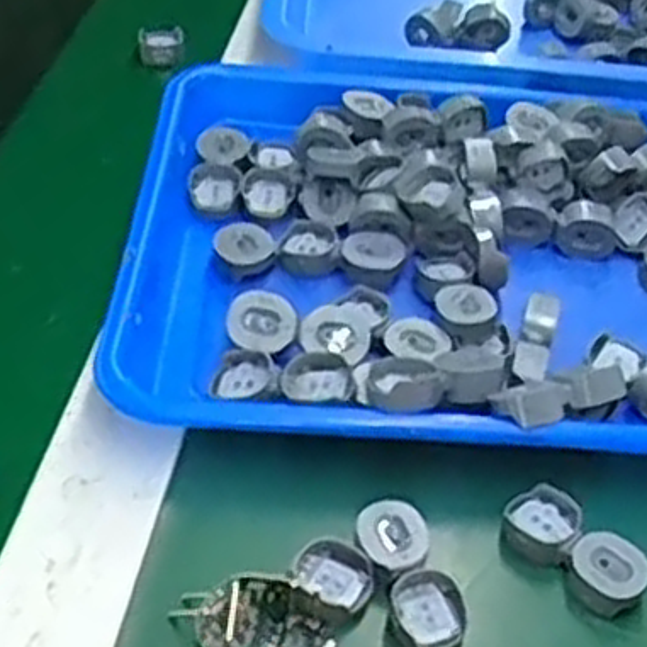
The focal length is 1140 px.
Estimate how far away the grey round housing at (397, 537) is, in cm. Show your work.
Opposite edges: (393, 499), (393, 577)
True size ~ 2.8 cm
Apparent size = 577 - 499 = 78 px
Distance from the camera = focal length * true size / apparent size = 1140 * 2.8 / 78 = 40.9 cm
